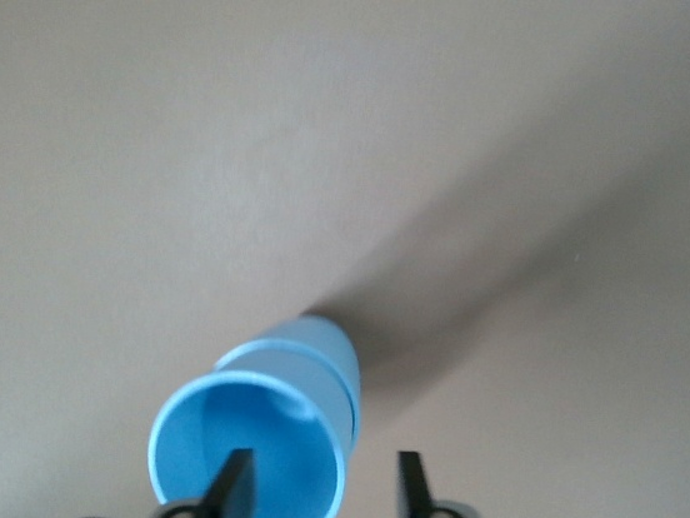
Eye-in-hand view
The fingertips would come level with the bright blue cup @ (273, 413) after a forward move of 12.2 cm.
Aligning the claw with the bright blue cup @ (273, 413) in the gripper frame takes 4.0 cm to the left and 2.0 cm down.
